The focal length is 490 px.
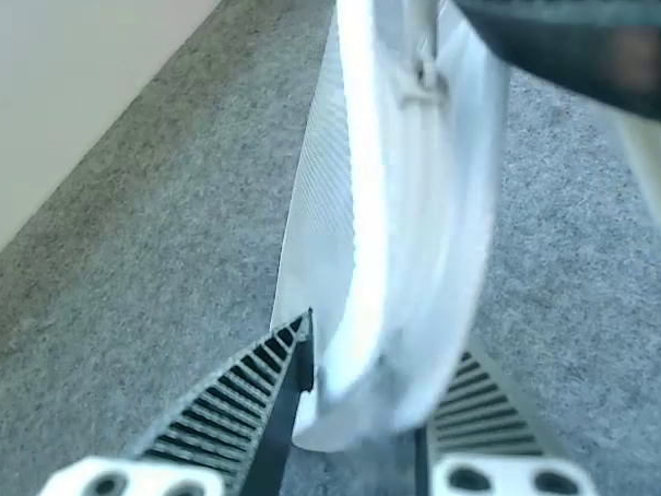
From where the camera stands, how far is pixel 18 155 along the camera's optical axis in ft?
1.35

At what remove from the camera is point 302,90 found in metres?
0.39

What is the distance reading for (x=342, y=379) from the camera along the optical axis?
103mm

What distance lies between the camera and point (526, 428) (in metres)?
0.09

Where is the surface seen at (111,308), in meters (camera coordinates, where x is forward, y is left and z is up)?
(0.336, 0.149, -0.041)

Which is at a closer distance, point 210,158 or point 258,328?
point 258,328

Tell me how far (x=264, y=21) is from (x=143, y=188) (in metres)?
0.20

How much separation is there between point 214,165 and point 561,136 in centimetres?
23.9

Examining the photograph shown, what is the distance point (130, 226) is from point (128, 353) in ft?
0.35

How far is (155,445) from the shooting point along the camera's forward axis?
86 mm

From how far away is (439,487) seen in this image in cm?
7.2

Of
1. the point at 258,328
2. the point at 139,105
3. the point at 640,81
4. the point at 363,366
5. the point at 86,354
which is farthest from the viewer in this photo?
the point at 139,105

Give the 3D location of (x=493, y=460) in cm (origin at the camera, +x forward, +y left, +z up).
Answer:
(7.7, -2.5, -3.3)

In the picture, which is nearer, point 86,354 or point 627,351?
point 627,351

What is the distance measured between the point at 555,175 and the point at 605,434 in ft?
0.44

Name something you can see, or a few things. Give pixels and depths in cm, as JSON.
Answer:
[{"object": "pouch", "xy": [402, 208], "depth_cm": 8.9}]

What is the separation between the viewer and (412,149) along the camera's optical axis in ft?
0.29

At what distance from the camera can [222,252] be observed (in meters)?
0.33
